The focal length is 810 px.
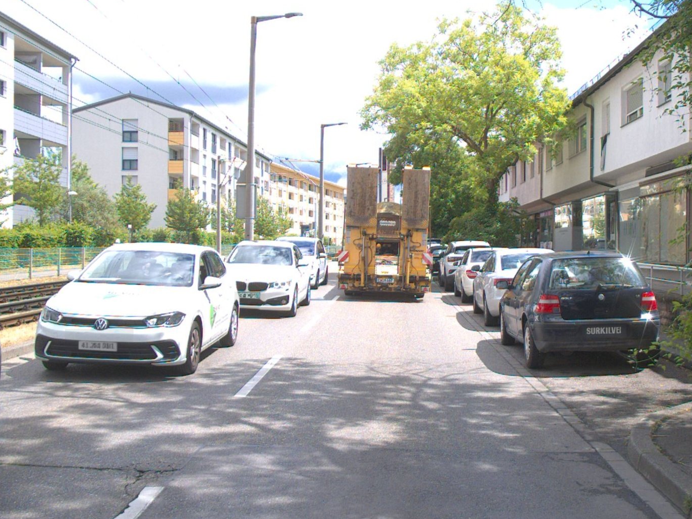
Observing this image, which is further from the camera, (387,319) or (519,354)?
(387,319)

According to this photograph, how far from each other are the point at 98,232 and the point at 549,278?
4520 centimetres

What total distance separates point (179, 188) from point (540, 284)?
219 ft

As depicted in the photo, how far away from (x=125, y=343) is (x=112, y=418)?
74.5 inches

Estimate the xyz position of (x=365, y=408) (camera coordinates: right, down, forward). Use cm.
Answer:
(19, 136, 782)

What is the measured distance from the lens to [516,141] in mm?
30413

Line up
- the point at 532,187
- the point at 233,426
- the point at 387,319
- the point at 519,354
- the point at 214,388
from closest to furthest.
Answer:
the point at 233,426, the point at 214,388, the point at 519,354, the point at 387,319, the point at 532,187

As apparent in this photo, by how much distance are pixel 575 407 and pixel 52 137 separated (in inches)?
2069

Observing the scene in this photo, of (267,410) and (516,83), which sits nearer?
(267,410)

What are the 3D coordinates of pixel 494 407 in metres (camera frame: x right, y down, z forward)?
(1.47, 1.39, 7.99)

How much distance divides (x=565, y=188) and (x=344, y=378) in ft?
88.9

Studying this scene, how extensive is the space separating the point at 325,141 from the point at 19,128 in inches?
810

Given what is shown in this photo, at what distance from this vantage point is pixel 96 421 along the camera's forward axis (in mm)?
7016

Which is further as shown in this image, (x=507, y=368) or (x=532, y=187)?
(x=532, y=187)

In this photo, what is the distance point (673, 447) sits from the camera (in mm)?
5889

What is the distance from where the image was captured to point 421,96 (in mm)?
31615

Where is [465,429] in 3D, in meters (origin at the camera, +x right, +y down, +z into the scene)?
(1.04, 1.40, 7.01)

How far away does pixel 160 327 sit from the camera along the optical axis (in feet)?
30.3

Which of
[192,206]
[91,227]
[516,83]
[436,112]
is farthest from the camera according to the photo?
[192,206]

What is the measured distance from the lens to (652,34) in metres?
5.72

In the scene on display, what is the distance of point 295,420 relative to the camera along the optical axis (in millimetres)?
7228

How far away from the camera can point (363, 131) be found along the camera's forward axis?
3105 centimetres

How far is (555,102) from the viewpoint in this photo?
29506mm
